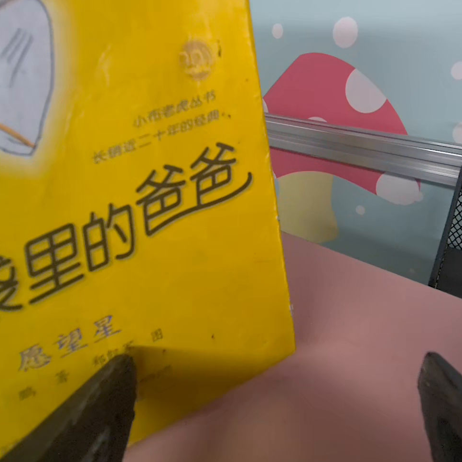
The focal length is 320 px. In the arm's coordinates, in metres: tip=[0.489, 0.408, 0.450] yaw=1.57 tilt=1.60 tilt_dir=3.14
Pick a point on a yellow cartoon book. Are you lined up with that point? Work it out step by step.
Yellow cartoon book: pixel (52, 229)
Going straight down, the gripper lands at: (271, 446)
Gap right in the picture: about -0.057 m
Gap up in the picture: about 0.007 m
Picture right, in the arm's axes = (cos(yaw), sin(yaw)) = (cos(1.57), sin(1.57)) = (0.001, 1.000)
Picture up, in the arm's axes = (-sin(yaw), cos(yaw)) = (-1.000, 0.001)
Move = gap right * picture right + gap up * picture up = -0.057 * (0.001, 1.000) + 0.007 * (-1.000, 0.001) = (-0.007, -0.057) m
Target = tip + move = (0.489, 0.408) + (-0.007, -0.057) = (0.482, 0.351) m
Distance to move = sqrt((-0.007)^2 + (-0.057)^2) = 0.057 m
Lined up (within 0.02 m)? 0.057 >= 0.02, so no
